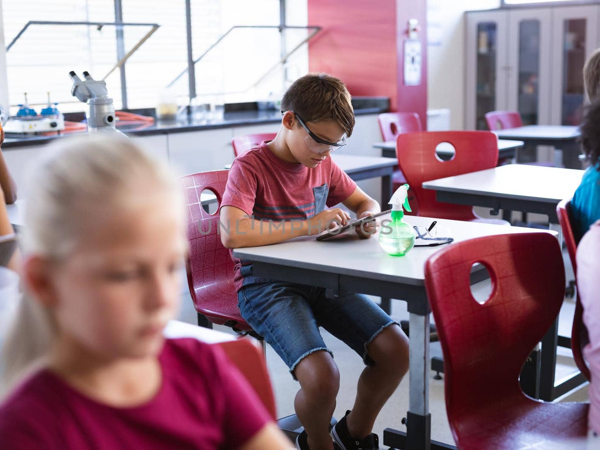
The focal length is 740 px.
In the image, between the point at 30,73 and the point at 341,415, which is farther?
the point at 30,73

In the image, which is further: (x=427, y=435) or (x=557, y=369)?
(x=557, y=369)

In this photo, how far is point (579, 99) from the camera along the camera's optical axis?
6.46 metres

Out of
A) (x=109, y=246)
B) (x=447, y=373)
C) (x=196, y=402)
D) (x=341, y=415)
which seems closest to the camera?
(x=109, y=246)

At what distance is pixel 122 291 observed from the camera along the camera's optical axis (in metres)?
0.68

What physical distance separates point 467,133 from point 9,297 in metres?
2.74

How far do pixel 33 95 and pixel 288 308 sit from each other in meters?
2.99

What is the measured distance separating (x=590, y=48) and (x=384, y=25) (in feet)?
6.28

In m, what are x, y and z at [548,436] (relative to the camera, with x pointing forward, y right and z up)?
(1.38, 0.46, -0.39)

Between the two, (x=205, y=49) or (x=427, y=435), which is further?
(x=205, y=49)

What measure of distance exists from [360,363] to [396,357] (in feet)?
3.56

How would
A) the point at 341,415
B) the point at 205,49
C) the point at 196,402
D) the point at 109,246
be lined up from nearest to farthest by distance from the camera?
the point at 109,246, the point at 196,402, the point at 341,415, the point at 205,49

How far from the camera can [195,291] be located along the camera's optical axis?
2244 millimetres

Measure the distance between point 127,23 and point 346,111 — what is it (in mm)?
2880

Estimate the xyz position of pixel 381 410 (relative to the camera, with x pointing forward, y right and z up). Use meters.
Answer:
(2.54, 0.28, -0.64)

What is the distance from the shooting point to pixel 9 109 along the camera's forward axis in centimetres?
403

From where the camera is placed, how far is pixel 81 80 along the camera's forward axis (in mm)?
2506

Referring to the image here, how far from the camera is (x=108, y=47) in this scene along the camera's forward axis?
14.8ft

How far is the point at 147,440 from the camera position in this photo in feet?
2.48

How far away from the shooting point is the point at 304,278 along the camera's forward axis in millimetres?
1796

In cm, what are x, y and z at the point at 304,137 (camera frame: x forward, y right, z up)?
(194, 1, 23)

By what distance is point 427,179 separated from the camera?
3.36m

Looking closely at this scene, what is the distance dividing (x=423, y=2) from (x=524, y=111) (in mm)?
1628
